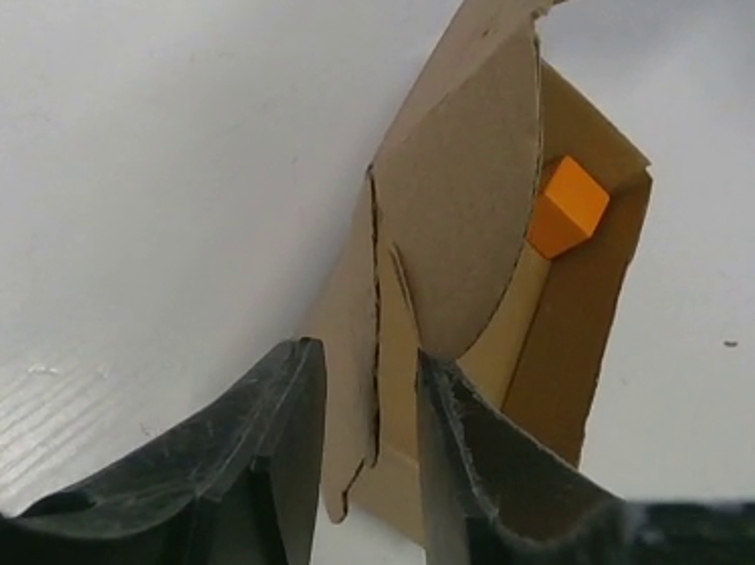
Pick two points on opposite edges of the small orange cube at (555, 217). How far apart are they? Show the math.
Real size ≈ 3.8 cm
Opposite edges: (530, 243), (593, 180)
Apparent size = √((593 - 530)² + (243 - 180)²) = 89 px
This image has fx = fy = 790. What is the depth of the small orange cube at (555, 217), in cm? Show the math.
Depth = focal length × real size / apparent size = 790 × 3.8 / 89 = 33.7 cm
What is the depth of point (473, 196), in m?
0.131
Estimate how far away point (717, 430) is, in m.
0.370
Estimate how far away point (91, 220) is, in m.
0.281
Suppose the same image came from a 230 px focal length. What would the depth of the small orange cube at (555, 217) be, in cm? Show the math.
Depth = focal length × real size / apparent size = 230 × 3.8 / 89 = 9.8 cm
